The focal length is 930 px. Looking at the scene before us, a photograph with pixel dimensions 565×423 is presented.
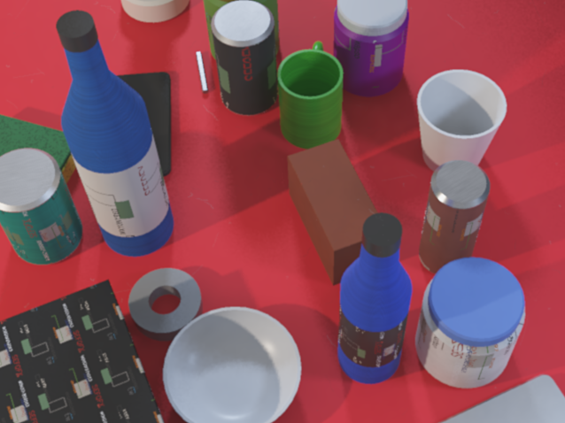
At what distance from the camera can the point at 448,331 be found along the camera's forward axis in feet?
2.60

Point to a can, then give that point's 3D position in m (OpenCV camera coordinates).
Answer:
[452, 213], at (0.153, 0.002, 0.835)

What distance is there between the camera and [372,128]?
104.0cm

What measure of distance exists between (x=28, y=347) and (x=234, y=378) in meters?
0.19

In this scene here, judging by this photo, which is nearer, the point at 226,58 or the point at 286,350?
the point at 286,350

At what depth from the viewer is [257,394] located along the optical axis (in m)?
0.87

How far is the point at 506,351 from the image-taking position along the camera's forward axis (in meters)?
0.82

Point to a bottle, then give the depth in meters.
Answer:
(112, 145), 0.804 meters

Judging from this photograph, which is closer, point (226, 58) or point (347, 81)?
point (226, 58)

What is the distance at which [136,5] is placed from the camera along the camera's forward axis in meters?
1.12

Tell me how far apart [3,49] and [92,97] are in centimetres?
40.5

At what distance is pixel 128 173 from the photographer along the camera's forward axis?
2.764 ft

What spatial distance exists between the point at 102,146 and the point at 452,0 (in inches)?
21.22

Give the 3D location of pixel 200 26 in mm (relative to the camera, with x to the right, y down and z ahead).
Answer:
(-100, -225, 1133)

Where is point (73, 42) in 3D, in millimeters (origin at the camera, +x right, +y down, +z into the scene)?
(-163, -132, 724)

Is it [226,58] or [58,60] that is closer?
[226,58]

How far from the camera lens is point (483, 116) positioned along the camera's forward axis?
3.243 feet

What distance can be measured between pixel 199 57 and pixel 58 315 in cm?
39.4

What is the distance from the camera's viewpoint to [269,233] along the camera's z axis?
0.97 meters
